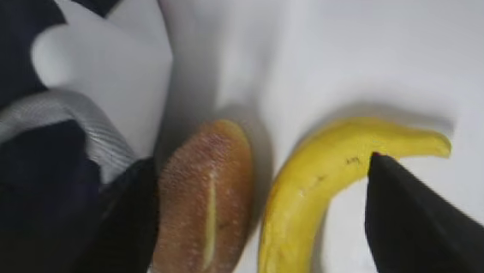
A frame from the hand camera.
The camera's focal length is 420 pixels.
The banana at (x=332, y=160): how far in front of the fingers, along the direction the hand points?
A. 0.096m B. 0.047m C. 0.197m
A
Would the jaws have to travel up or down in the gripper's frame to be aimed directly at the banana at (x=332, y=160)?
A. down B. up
A
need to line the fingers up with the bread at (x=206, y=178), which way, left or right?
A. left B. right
A
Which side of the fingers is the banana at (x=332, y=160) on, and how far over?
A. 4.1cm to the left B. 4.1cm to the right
B
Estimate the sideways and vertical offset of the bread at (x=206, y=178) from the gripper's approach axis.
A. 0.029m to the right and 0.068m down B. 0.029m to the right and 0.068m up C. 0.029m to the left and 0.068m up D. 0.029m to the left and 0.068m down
D
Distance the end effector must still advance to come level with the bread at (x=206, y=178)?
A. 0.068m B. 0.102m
B
